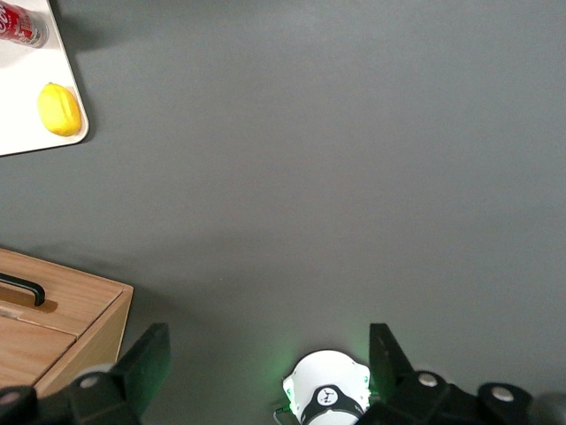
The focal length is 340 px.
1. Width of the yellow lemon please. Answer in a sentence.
To fit around the yellow lemon, the fingers should spread 2.2 inches.
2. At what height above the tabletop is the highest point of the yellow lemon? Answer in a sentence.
The top of the yellow lemon is 1.4 inches above the tabletop.
